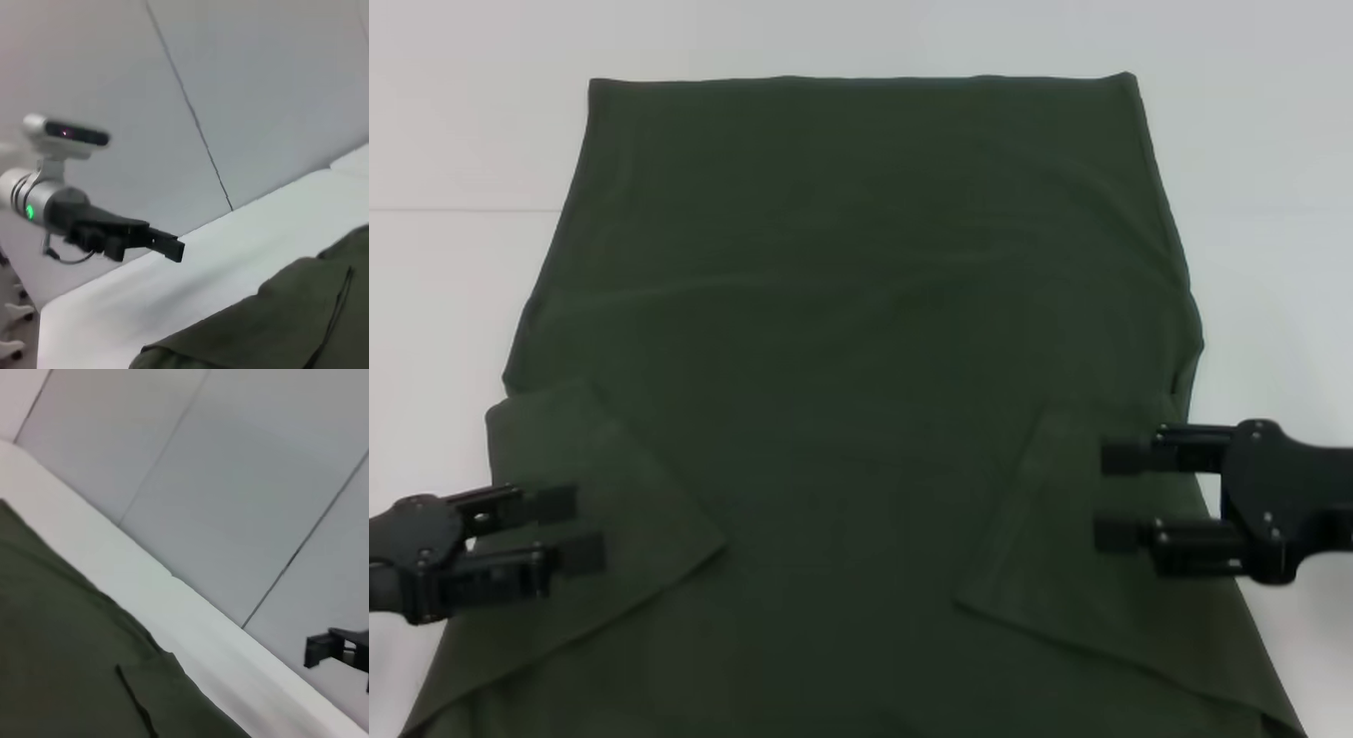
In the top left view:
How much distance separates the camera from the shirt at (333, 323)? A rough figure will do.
463 millimetres.
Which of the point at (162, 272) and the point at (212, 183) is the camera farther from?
The point at (212, 183).
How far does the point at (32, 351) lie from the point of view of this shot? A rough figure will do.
2131 millimetres.
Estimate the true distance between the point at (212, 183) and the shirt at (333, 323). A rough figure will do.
442 millimetres.
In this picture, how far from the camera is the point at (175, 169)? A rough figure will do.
843 millimetres.
